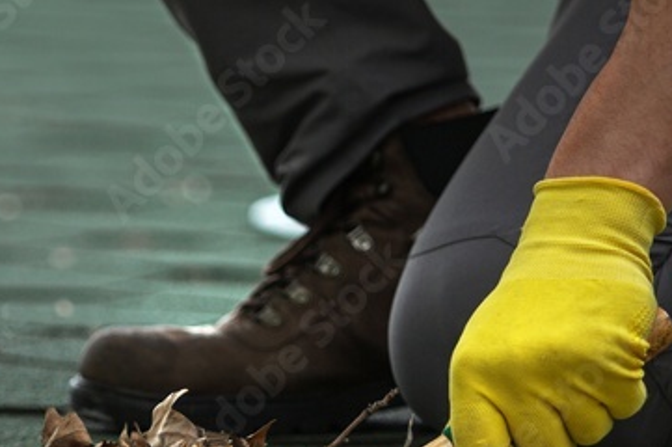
Q: The point at column 354, row 265 or the point at column 570, row 261: which one is nearer the camera?
A: the point at column 570, row 261
B: the point at column 354, row 265
A: A: the point at column 570, row 261
Q: Report the depth value at the brown leather boot.
A: 154 cm
B: 94 cm
A: A: 154 cm
Q: Guess how far the point at column 345, row 349 is from the lens.
A: 267 cm
B: 803 cm
C: 463 cm
D: 154 cm
A: D: 154 cm
Q: For this image, determine the depth of the point at column 179, row 354.
A: 88 cm
B: 152 cm
A: B: 152 cm
Q: Please compute the straight-line distance between the point at column 354, row 265 and the brown leather boot located at column 289, row 315.
A: 18 cm
B: 4 cm
C: 9 cm
D: 2 cm
A: B: 4 cm
